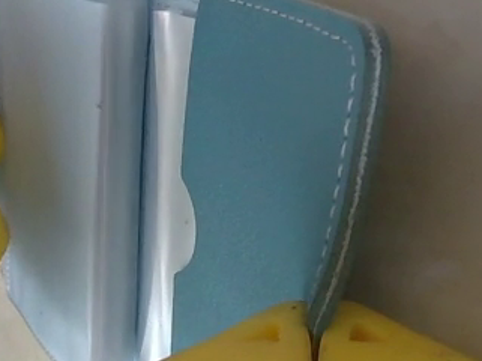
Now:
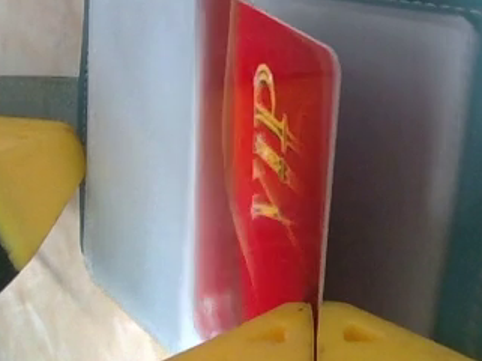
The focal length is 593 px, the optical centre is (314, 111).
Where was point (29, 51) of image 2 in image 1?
out of view
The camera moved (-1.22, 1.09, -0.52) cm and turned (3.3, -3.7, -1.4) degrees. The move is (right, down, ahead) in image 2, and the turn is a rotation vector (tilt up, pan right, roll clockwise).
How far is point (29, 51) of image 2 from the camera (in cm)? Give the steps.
Match in image 1: out of view, so can't triangulate
Depth by eye ≈ 23.7 cm
